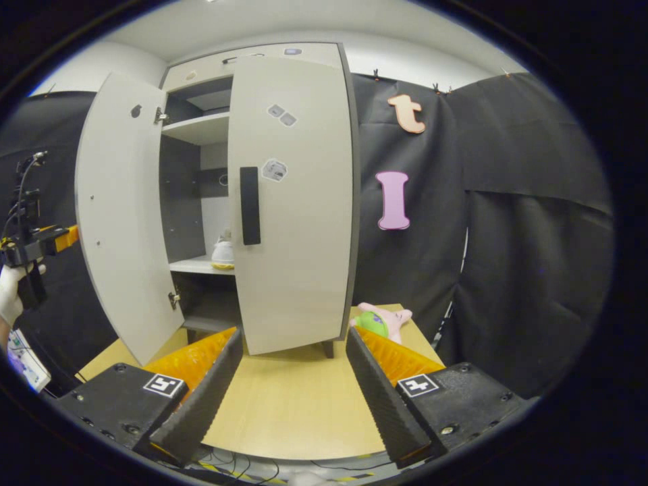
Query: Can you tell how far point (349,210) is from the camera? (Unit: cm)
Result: 46
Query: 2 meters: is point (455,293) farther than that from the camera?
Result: No.
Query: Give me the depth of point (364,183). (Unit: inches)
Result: 38
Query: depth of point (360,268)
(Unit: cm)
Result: 104
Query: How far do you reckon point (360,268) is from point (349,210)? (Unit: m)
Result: 0.64
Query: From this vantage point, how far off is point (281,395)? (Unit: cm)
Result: 41
